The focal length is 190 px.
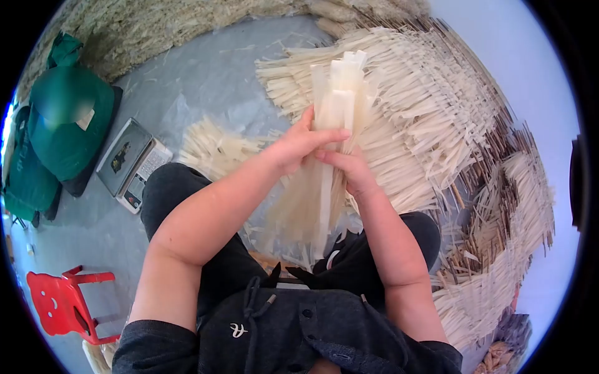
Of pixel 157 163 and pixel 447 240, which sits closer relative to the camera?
pixel 157 163

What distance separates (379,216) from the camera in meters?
0.30

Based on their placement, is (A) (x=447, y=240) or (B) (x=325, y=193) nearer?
(B) (x=325, y=193)

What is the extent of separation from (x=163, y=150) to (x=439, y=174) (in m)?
1.21

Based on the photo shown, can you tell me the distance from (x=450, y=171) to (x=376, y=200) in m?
0.65

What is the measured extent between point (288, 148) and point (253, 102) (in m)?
0.71

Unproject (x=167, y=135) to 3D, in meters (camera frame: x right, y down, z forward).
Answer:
(-0.594, -0.228, 0.740)

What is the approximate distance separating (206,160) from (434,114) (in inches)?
39.84

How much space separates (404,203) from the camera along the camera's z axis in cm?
73.2

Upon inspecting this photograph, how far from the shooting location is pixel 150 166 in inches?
25.57

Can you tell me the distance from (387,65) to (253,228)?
95.8cm

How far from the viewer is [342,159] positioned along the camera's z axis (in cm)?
28.9

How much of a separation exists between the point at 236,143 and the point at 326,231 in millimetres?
544

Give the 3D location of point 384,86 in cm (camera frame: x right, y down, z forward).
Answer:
(41.4, -44.5, 72.0)

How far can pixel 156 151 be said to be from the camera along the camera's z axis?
26.25 inches

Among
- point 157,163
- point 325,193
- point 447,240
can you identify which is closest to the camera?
point 325,193

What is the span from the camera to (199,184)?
1.004ft

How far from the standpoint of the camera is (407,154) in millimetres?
713

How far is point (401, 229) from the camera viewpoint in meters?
0.29

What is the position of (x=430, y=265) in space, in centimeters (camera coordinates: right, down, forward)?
(31.0, 18.5, 32.0)

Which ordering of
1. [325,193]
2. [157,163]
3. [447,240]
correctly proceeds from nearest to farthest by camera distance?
[325,193] → [157,163] → [447,240]

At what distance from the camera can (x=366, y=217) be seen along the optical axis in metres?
0.32
